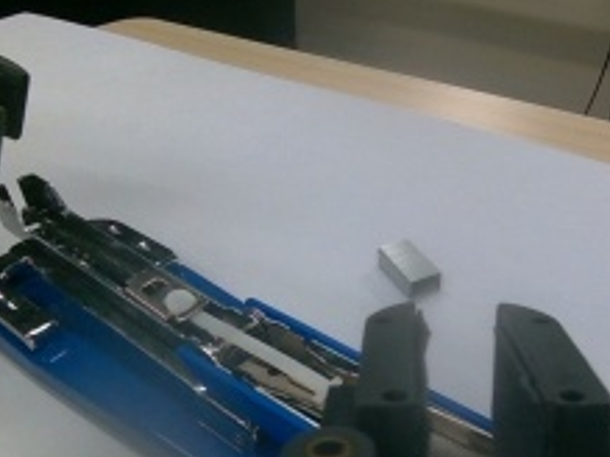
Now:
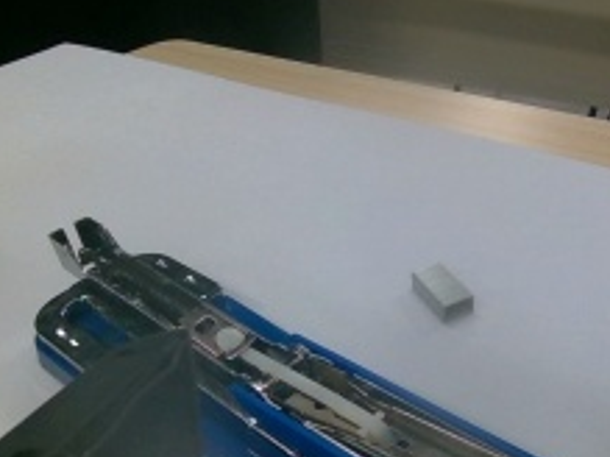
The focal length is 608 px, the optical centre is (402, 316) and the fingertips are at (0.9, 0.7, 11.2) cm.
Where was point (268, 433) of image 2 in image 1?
[218, 401]
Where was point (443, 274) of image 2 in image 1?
[410, 251]
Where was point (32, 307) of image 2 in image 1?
out of view
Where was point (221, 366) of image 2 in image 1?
[170, 329]
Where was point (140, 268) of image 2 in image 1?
[90, 231]
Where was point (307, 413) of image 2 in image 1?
[260, 379]
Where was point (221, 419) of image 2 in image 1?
[169, 387]
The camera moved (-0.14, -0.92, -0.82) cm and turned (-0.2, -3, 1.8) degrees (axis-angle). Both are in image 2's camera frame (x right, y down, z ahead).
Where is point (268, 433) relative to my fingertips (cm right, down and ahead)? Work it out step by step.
In image 1: (218, 401)
Lens distortion: small
With the camera's turn undone = (218, 401) rotated by (0.2, 3, -1.8) degrees = (255, 403)
Shift in y = 403 - 433 = -30 px
Pixels from centre = 403 - 316 = 87 px
Depth = (focal length · move down - pixels from centre · move ahead) / shift = (608 · (-0.92) - 87 · (-0.82)) / (-30) = (-559.36 - (-71.34)) / (-30) = -488.02 / (-30) = 16.3 cm
Right of the camera = (x - centre x) · depth / focal length = (268 - 402) · 16.3 / 608 = -3.6 cm
Down from the camera = (y - centre y) · depth / focal length = (433 - 316) · 16.3 / 608 = 3.1 cm
Offset = (right, down, depth) - fingertips = (-3.6, 3.1, 16.3) - (0.9, 0.7, 11.2) = (-4.5, 2.4, 5.1) cm
Between the fingers? no
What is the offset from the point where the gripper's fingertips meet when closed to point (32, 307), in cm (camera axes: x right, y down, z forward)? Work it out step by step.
In image 1: out of view, so can't triangulate
Estimated depth ≈ 23.7 cm
Right of the camera ≈ -14.6 cm
Down from the camera ≈ -0.3 cm
Offset = (right, down, depth) - fingertips = (-14.6, -0.3, 23.7) - (0.9, 0.7, 11.2) = (-15.5, -1.0, 12.5) cm
Between the fingers? no
